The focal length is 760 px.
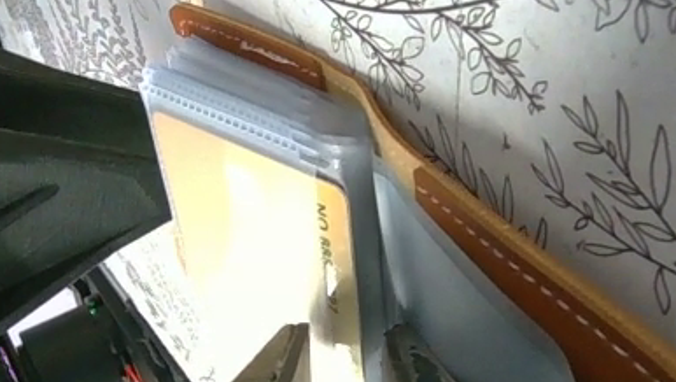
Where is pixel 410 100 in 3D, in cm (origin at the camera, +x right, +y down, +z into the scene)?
(1.2, -1.5, 12.6)

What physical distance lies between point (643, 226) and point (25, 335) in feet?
1.596

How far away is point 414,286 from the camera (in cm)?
12.9

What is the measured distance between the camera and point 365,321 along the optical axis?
14.0 cm

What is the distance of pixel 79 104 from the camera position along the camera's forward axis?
20.2cm

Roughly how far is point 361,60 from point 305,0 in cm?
1.9

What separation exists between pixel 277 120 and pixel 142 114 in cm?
7.9

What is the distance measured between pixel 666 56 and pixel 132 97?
0.155 metres

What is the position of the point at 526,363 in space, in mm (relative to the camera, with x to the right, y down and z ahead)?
(28, 25, 109)

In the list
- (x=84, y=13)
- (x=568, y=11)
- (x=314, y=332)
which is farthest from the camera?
(x=84, y=13)

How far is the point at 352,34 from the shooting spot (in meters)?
0.134

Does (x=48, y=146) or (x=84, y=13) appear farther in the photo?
(x=84, y=13)

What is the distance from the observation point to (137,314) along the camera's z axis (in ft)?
1.595

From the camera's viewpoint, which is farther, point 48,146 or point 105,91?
point 105,91

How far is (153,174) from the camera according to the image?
0.620ft

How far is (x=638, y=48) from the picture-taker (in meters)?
0.084

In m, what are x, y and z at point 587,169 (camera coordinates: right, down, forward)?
(0.032, -0.003, 0.097)

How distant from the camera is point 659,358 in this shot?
95 millimetres

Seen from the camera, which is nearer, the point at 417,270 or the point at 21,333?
the point at 417,270

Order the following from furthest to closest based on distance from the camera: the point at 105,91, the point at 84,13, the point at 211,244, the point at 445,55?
1. the point at 84,13
2. the point at 105,91
3. the point at 211,244
4. the point at 445,55

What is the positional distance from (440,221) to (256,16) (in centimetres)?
7.0

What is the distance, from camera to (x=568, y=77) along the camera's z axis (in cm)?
9.4

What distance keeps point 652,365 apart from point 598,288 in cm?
1.3
